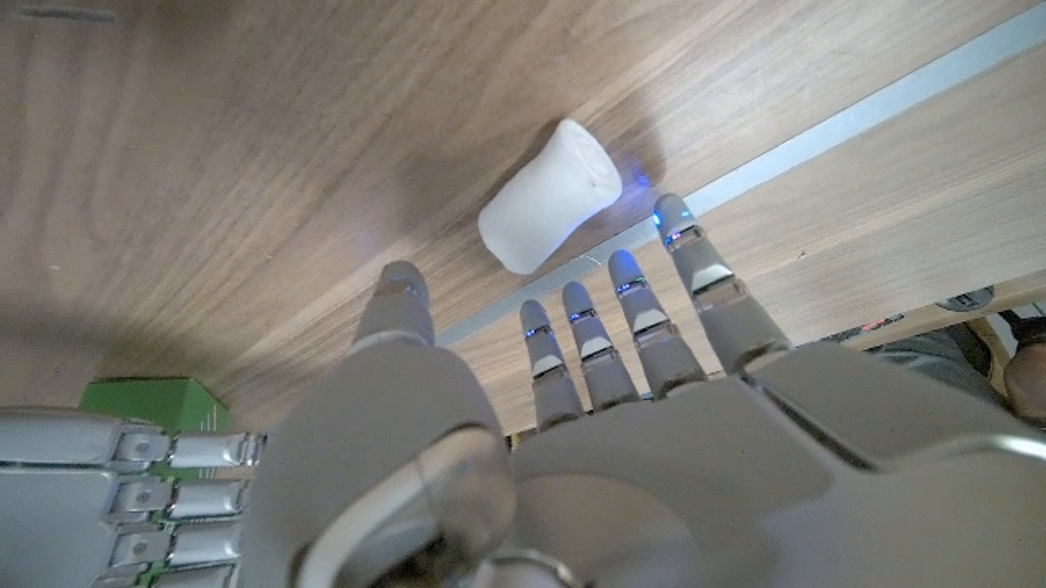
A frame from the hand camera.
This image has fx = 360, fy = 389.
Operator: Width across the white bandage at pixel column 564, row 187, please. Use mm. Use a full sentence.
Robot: The width of the white bandage at pixel column 564, row 187 is 29 millimeters.
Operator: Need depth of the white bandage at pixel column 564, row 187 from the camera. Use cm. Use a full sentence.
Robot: From the lens, the white bandage at pixel column 564, row 187 is about 13.1 centimeters away.
